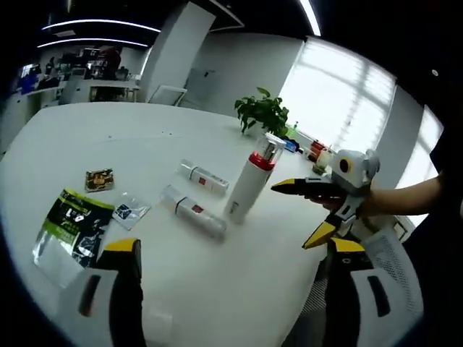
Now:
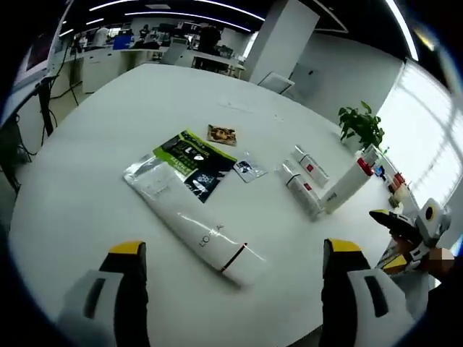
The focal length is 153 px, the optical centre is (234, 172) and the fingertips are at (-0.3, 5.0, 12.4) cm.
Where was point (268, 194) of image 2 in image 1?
[155, 234]
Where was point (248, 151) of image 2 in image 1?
[126, 190]
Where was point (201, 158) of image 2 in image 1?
[81, 218]
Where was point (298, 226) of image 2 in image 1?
[202, 255]
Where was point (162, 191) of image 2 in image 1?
[57, 270]
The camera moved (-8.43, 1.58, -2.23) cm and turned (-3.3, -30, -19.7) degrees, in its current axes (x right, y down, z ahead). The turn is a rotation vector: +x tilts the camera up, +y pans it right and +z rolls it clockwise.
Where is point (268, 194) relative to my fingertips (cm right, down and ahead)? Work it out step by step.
In image 1: (155, 234)
Lens distortion: too large to triangulate
Estimated depth ≈ 25.2 cm
Right of the camera ≈ 5.6 cm
Down from the camera ≈ 3.8 cm
From the fingertips = (right, down, depth) - fingertips = (5.6, 3.8, 25.2) - (-0.3, 5.0, 12.4) = (5.9, -1.2, 12.8) cm
Between the fingers? no
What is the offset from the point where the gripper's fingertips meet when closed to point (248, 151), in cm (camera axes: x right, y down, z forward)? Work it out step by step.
In image 1: (126, 190)
Lens distortion: too large to triangulate
Estimated depth ≈ 31.9 cm
Right of the camera = (x - centre x) × depth / focal length = (248 - 234) × 31.9 / 153 = 2.9 cm
Down from the camera = (y - centre y) × depth / focal length = (151 - 172) × 31.9 / 153 = -4.4 cm
From the fingertips = (right, down, depth) - fingertips = (2.9, -4.4, 31.9) - (-0.3, 5.0, 12.4) = (3.2, -9.4, 19.5) cm
Between the fingers? no
